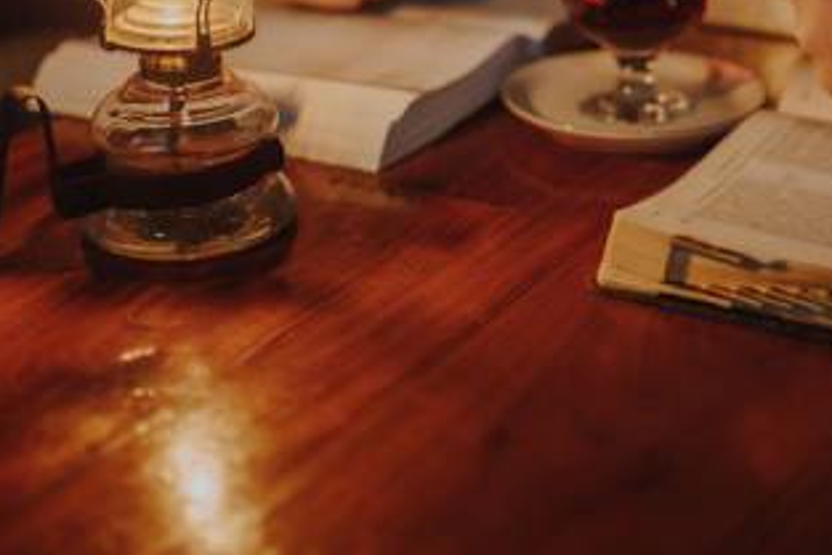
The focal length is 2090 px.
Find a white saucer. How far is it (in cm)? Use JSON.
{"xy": [599, 75], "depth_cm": 118.2}
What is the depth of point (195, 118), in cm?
99.2
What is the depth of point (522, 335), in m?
0.905
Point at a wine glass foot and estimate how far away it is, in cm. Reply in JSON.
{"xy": [639, 107], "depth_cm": 111.7}
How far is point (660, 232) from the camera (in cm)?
92.1
